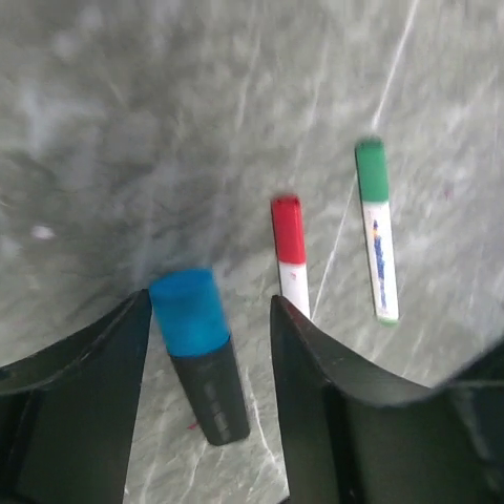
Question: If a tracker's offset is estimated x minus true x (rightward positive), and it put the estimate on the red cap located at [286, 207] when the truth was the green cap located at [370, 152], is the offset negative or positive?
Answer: negative

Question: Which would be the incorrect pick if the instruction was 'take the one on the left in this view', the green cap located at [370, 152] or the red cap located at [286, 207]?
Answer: the green cap

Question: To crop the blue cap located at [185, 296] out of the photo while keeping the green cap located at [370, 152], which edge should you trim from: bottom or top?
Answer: bottom

